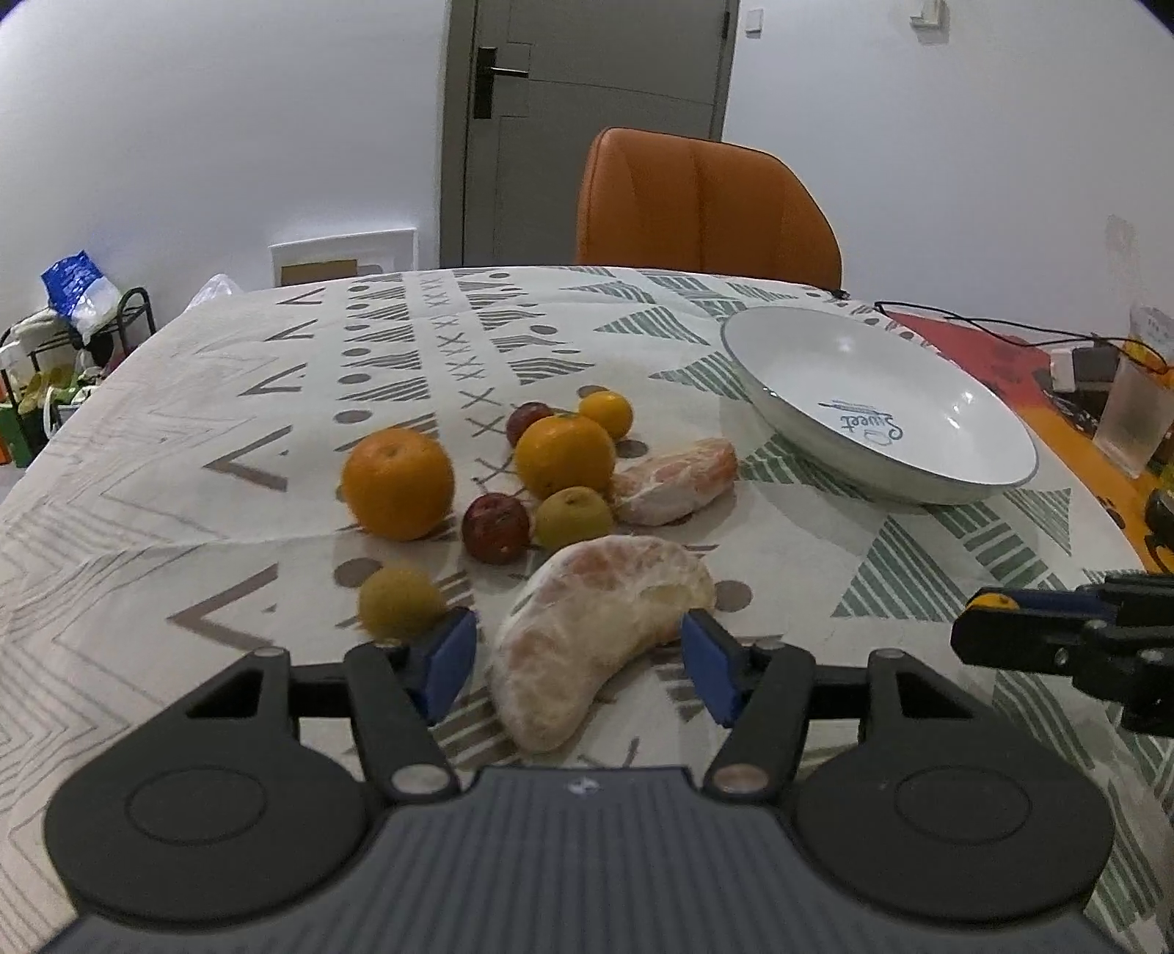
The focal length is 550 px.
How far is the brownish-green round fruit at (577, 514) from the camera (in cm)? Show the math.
Actual size ≈ 2.6 cm
Edges: (535, 527), (608, 505)
Size in the image = sqrt((608 - 535)^2 + (527 - 505)^2) = 76 px
Depth = focal length * actual size / size in the image = 550 * 2.6 / 76 = 18.8 cm
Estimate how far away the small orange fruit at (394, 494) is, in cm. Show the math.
Actual size ≈ 3.9 cm
Edges: (384, 537), (411, 430)
Size in the image = sqrt((411 - 384)^2 + (537 - 430)^2) = 110 px
Depth = focal length * actual size / size in the image = 550 * 3.9 / 110 = 19.5 cm
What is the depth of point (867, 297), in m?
1.097
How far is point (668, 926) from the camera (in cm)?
3.7
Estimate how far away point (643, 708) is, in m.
0.150
